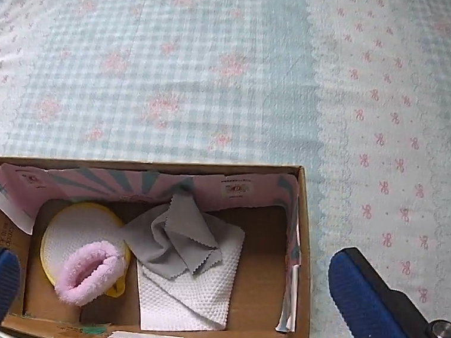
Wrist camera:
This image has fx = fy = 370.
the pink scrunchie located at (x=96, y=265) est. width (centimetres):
4.9
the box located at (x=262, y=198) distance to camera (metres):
0.363
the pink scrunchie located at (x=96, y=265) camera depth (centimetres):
34.5
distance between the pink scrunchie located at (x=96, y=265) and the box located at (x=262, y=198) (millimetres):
180
